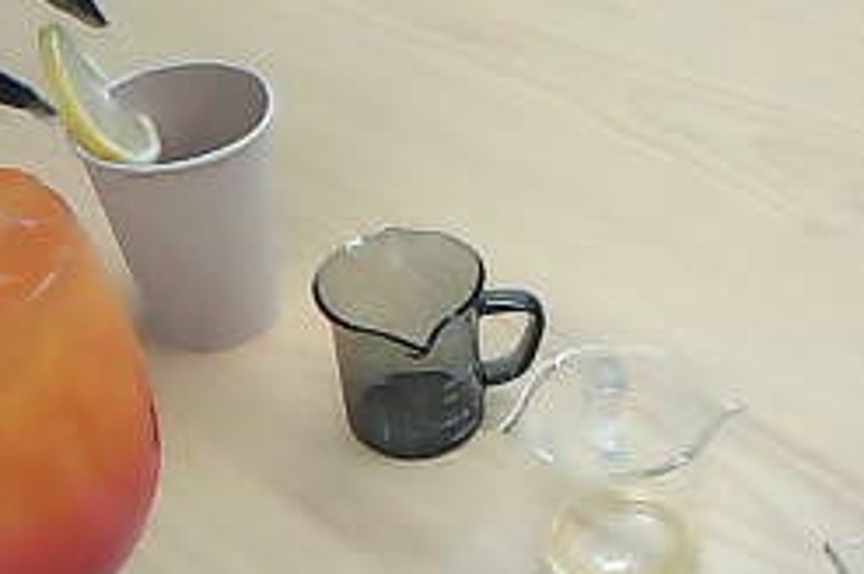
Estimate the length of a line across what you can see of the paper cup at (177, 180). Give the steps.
True size ~ 11.1 cm
Opposite edges: (175, 64), (182, 347)
Size in the image = sqrt((182 - 175)**2 + (347 - 64)**2) = 283 px
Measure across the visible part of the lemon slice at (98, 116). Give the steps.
True size ~ 5.4 cm
Opposite edges: (40, 53), (142, 163)
Size in the image = sqrt((142 - 40)**2 + (163 - 53)**2) = 150 px
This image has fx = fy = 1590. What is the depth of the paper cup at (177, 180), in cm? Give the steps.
Depth = focal length * true size / size in the image = 1590 * 11.1 / 283 = 62.4 cm
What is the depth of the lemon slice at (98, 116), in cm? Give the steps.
Depth = focal length * true size / size in the image = 1590 * 5.4 / 150 = 57.2 cm
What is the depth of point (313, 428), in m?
0.581
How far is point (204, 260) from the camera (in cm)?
60.5
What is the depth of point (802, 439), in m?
0.546
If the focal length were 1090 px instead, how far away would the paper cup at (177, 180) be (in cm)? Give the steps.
Depth = focal length * true size / size in the image = 1090 * 11.1 / 283 = 42.8 cm
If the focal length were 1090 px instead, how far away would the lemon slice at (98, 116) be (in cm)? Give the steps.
Depth = focal length * true size / size in the image = 1090 * 5.4 / 150 = 39.2 cm
